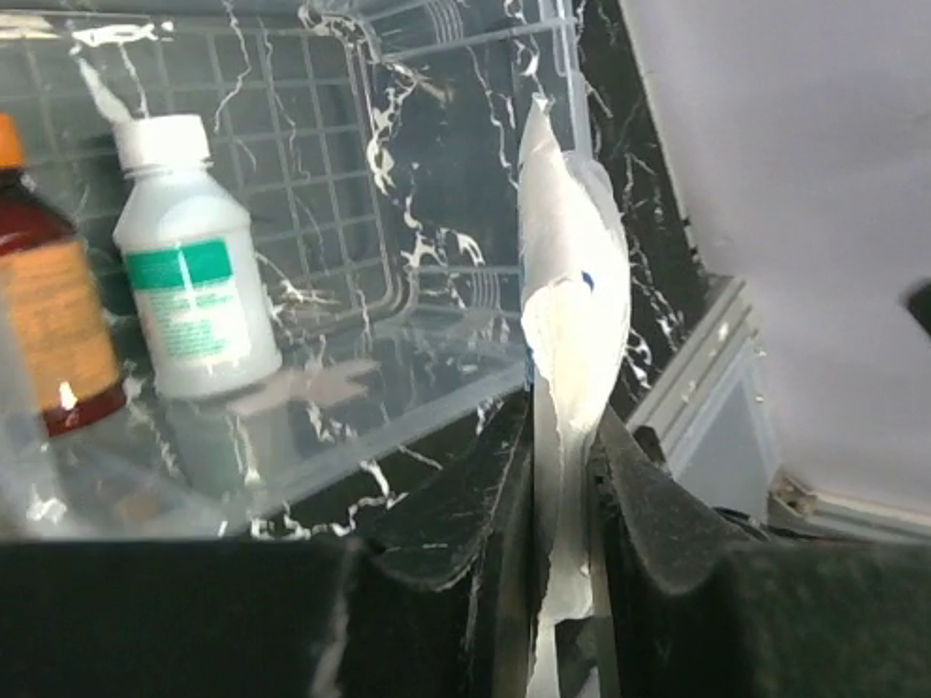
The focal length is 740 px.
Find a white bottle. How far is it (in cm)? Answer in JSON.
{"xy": [183, 239], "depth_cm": 25.4}
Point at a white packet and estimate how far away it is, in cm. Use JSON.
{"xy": [572, 234], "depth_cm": 12.9}
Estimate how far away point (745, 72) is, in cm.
55.4
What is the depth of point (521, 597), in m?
0.106
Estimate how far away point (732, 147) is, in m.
0.596
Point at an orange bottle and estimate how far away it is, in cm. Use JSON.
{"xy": [46, 286], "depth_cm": 22.3}
